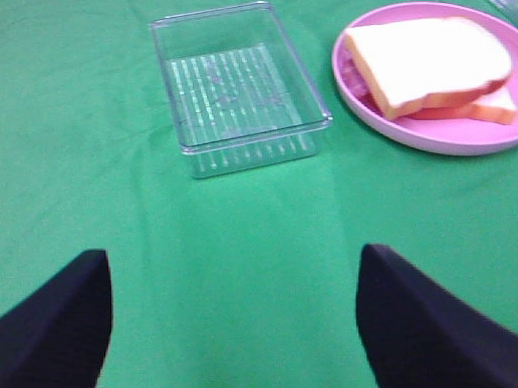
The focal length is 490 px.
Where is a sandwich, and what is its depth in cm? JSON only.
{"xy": [429, 66], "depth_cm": 46.1}
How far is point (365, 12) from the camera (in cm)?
60.2
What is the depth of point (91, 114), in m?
0.50
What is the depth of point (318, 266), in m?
0.39
